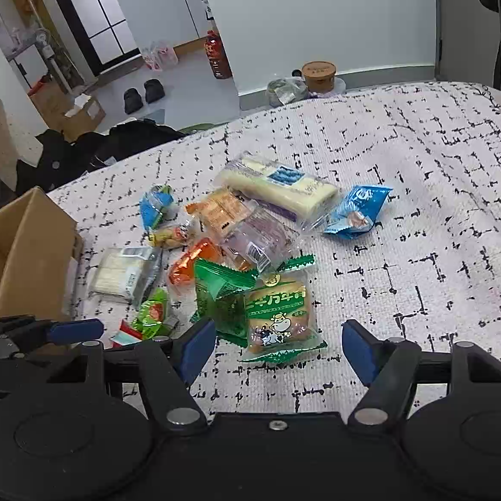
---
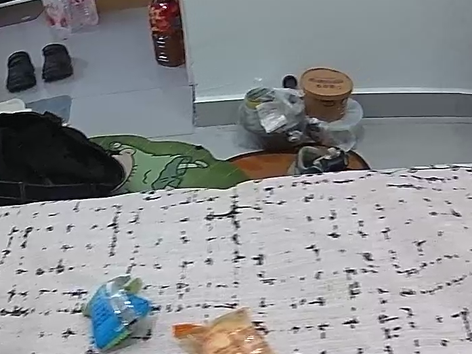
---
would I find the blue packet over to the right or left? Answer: left
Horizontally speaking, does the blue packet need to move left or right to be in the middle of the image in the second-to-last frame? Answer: left
